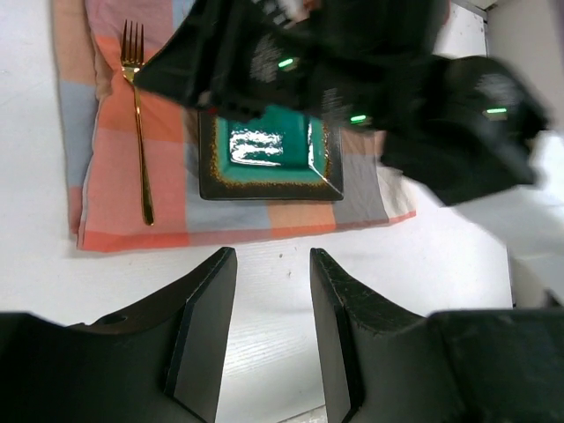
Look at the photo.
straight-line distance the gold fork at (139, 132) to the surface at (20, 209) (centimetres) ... 13
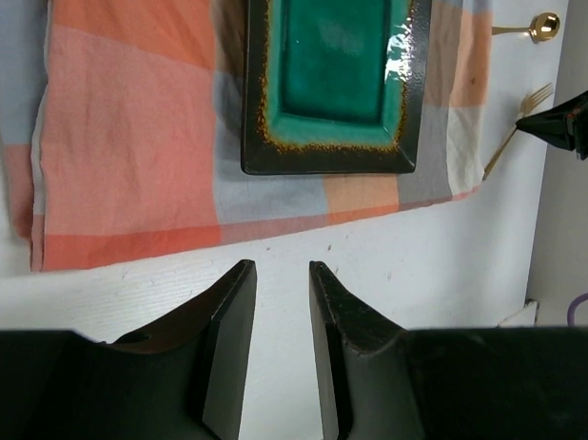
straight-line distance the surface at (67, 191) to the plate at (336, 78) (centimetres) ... 21
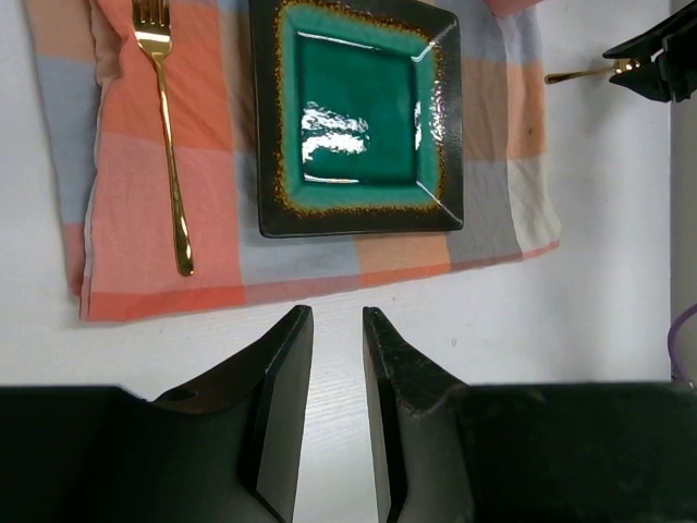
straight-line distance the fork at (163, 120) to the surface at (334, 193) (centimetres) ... 14
